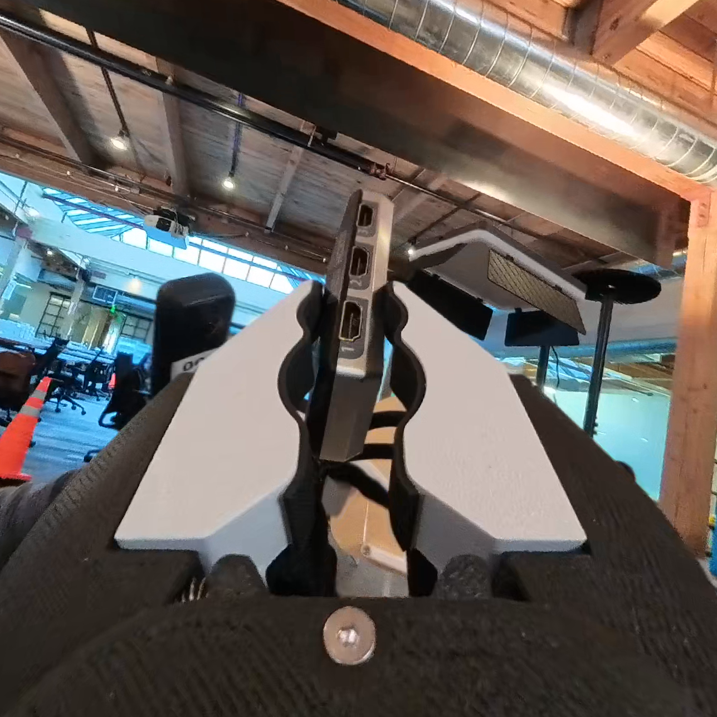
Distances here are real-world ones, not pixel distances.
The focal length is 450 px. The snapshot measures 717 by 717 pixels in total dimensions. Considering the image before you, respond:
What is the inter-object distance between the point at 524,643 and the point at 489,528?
0.02 meters

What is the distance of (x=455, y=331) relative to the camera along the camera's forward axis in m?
0.11

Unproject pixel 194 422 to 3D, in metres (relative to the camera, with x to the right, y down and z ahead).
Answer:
(-0.031, 0.011, 0.084)

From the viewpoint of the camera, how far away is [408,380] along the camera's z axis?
0.332 feet

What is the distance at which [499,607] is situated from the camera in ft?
0.18

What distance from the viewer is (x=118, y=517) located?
0.07 metres

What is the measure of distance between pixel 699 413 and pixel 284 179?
159.15 inches

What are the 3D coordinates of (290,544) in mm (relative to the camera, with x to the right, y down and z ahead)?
(-12, 31, 79)

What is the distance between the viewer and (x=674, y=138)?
82.64 inches

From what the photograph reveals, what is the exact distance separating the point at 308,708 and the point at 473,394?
58 mm

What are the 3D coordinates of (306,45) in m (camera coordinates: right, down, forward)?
(-0.272, -1.626, 2.203)

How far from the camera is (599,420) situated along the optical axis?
5021 mm

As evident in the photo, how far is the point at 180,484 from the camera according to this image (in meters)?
0.07

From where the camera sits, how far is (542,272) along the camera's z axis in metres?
0.75

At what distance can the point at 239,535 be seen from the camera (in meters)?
0.07
